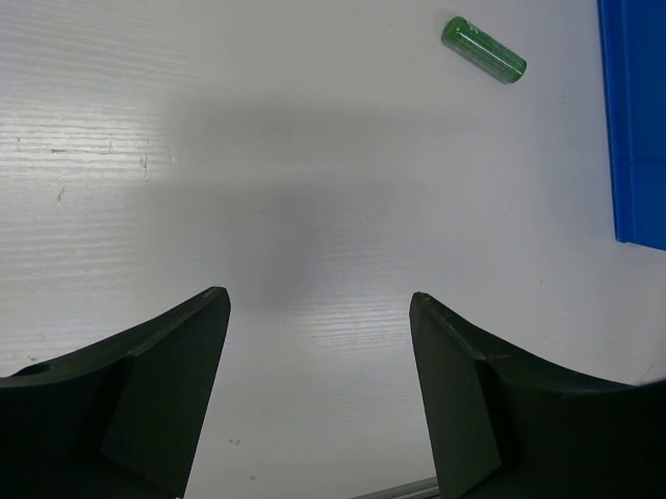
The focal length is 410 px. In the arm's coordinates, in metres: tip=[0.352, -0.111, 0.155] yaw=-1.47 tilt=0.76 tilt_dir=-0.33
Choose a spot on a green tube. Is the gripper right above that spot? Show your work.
Green tube: at (461, 35)
Going straight down, the gripper lands at: (249, 237)
Offset right in the image ≈ 0.148 m
Offset up in the image ≈ 0.138 m
Image right, in the arm's axes = (cos(yaw), sin(yaw)) = (cos(-1.47), sin(-1.47)) = (0.101, -0.995)
Image up, in the arm's axes = (-sin(yaw), cos(yaw)) = (0.995, 0.101)
Move = offset right · image right + offset up · image up = 0.148 · (0.101, -0.995) + 0.138 · (0.995, 0.101) = (0.152, -0.133) m
Target = tip + move = (0.352, -0.111) + (0.152, -0.133) = (0.504, -0.244) m
Distance to move = √(0.152² + (-0.133)²) = 0.202 m
Lined up (within 0.02 m)? 0.202 ≥ 0.02, so no
